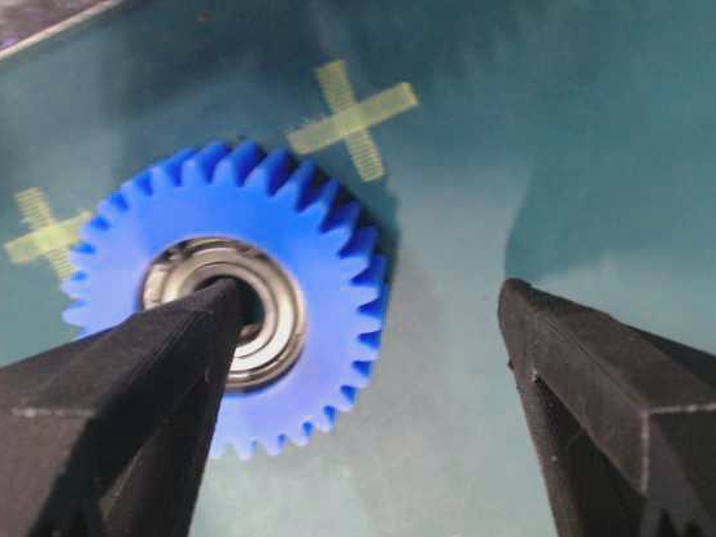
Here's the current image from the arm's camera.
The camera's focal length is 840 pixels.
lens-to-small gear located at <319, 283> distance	15.5cm.
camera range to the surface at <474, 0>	15.3cm.
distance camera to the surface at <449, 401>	18.2cm.
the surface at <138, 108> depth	16.7cm.
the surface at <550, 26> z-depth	15.3cm.
